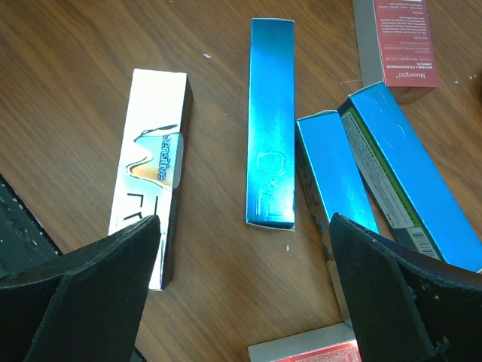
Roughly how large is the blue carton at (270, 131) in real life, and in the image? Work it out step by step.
Real span ≈ 18.7 cm
Edges: (270, 19), (270, 227)
Span in the image = 227 − 19 = 208 px
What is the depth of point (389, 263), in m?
0.085
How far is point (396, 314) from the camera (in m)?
0.082
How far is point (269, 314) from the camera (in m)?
0.275
